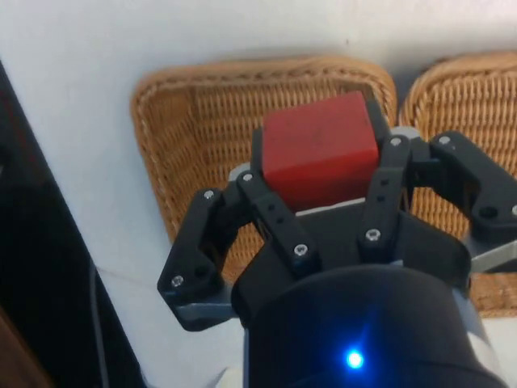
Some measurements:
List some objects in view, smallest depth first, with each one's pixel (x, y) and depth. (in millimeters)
- brown wicker basket: [475, 96]; 403 mm
- brown wicker basket: [194, 125]; 441 mm

